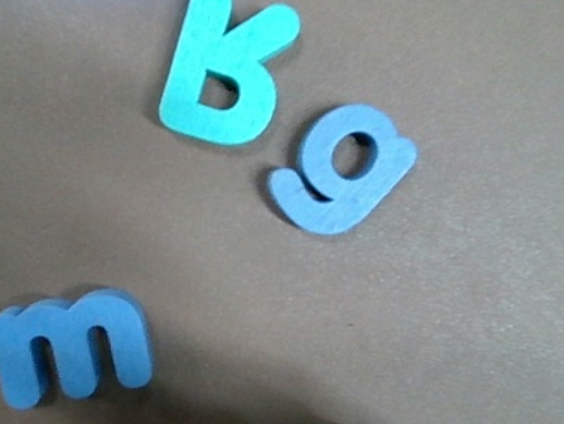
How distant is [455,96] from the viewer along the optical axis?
0.495 feet

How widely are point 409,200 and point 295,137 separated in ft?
0.11

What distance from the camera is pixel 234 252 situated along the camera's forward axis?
14.5 centimetres

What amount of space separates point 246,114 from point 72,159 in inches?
1.72

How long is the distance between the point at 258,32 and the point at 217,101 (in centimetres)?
1.8

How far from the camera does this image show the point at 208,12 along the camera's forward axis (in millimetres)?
133

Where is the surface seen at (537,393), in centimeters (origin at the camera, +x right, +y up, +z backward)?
(6.8, -4.8, -15.8)

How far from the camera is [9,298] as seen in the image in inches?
5.39

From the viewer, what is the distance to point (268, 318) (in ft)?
0.48

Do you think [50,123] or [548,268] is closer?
[50,123]

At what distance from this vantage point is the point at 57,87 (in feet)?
0.45

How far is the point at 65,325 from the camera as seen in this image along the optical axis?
0.13 metres

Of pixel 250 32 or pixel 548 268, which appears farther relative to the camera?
pixel 548 268

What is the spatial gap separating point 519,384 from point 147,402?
9.8cm

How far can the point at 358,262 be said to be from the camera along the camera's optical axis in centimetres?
14.9

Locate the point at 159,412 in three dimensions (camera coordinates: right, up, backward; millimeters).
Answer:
(-31, -52, -144)

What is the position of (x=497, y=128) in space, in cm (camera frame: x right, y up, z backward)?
(5.4, 2.1, -15.3)

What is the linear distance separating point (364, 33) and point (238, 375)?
0.297ft

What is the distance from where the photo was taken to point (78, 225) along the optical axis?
0.455ft

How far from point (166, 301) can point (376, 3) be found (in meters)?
0.09
